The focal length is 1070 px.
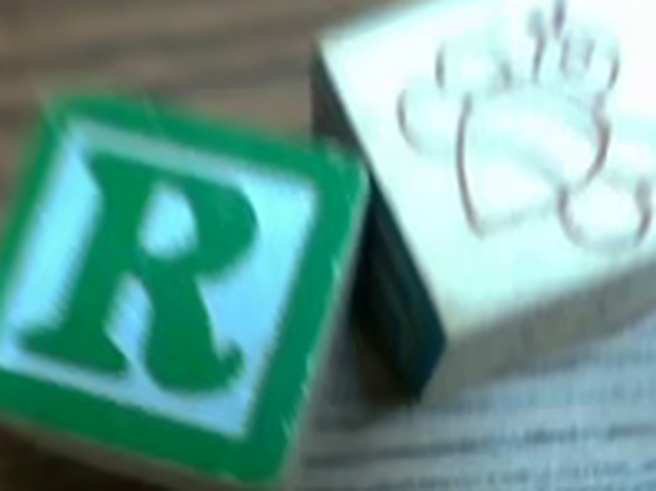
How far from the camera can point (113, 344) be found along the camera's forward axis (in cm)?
8.7

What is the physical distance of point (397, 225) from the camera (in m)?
0.092

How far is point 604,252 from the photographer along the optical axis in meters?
0.091

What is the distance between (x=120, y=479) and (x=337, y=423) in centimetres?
2.5

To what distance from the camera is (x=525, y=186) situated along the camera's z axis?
0.303 ft

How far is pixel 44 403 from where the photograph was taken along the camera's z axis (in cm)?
8.6

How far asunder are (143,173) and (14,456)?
0.136ft

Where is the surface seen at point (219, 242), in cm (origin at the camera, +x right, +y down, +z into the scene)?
(-0.9, 0.0, 9.0)

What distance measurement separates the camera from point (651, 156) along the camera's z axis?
0.306 ft

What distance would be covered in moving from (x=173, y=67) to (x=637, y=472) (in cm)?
7.0

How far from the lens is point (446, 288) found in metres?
0.089

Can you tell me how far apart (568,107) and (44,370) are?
49 mm

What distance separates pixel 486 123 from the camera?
94 mm

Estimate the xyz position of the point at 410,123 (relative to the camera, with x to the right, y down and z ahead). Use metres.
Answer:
(0.007, -0.010, 0.094)

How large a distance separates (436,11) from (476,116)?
10mm

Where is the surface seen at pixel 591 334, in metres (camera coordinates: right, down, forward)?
(0.029, 0.010, 0.119)

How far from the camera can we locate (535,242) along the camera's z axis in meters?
0.091

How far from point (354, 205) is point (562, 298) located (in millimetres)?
19
